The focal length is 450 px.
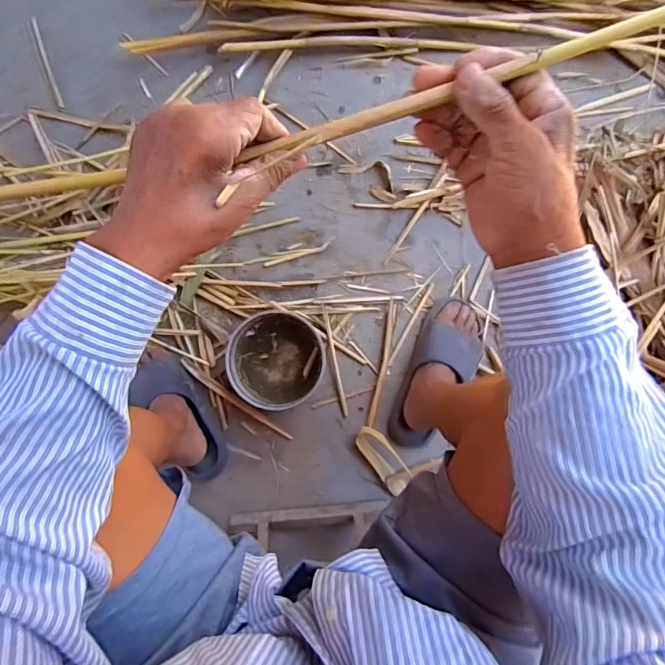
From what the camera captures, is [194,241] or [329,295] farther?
[329,295]

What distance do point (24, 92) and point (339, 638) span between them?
3.220ft

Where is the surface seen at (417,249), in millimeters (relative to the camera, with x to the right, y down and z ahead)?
(157, -153, 835)

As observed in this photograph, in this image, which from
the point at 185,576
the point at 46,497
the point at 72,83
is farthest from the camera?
the point at 72,83

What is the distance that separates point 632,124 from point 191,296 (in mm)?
894

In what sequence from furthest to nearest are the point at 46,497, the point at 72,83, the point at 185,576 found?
1. the point at 72,83
2. the point at 185,576
3. the point at 46,497

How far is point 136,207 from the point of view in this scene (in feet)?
0.869

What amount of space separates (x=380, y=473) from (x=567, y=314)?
0.586 metres

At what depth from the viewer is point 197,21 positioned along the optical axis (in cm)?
81.7

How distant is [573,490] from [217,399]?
25.13 inches

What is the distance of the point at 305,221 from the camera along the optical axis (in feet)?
2.679

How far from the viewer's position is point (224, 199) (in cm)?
27.5

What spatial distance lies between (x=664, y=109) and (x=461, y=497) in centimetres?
90.8

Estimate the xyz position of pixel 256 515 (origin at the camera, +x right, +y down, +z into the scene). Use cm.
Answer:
(-13.4, 32.3, 80.3)

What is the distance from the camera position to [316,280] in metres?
0.819

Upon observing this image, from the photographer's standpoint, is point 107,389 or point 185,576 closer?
point 107,389

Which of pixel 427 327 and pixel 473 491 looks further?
pixel 427 327

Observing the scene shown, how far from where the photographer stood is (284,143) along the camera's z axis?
1.002 ft

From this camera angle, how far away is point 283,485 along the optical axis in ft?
2.696

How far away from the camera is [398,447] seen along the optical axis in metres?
0.812

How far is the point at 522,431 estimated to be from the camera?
1.054 ft

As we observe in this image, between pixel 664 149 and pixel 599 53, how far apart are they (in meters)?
0.222

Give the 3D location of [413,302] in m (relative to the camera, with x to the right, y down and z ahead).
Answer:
(0.148, -0.054, 0.830)
